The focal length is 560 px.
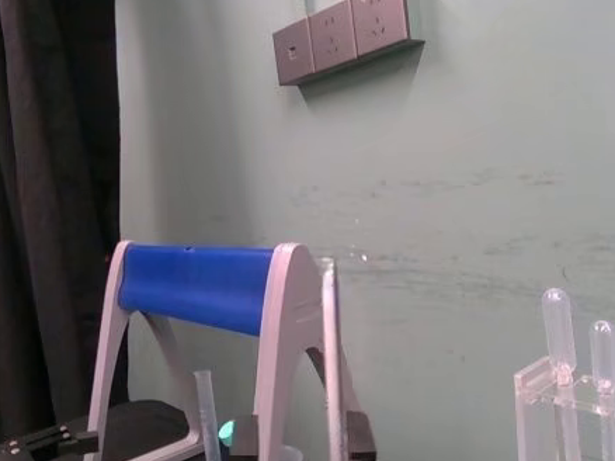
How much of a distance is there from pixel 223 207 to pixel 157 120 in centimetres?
32.6

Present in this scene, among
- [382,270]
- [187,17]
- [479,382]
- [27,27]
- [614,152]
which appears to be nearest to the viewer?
[614,152]

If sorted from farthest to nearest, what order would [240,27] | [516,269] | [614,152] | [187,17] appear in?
1. [187,17]
2. [240,27]
3. [516,269]
4. [614,152]

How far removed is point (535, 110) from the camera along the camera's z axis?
654mm

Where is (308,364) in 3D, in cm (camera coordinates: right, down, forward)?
(0.0, 24.6, 101.4)

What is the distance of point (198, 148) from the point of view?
3.899ft

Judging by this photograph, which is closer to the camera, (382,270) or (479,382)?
(479,382)

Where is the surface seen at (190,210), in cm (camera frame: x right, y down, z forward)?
(-26.8, -4.6, 124.8)

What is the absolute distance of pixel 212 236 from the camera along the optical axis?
1191 millimetres

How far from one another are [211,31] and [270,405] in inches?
35.02

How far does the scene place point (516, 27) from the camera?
658 millimetres

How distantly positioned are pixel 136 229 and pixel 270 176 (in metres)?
0.596

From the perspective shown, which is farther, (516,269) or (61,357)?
(61,357)

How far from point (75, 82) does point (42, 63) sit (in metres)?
0.249

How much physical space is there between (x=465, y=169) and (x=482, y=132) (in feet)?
0.167

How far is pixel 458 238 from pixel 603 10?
0.303m

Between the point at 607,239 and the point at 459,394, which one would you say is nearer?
the point at 607,239

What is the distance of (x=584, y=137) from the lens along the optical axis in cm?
61.8

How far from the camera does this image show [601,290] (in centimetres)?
62.5

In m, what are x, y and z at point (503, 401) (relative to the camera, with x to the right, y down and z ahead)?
(0.252, 0.221, 0.727)

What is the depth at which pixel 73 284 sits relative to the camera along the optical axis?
94.0 centimetres

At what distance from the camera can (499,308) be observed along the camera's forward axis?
0.717 m

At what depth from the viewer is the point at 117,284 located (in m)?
0.606
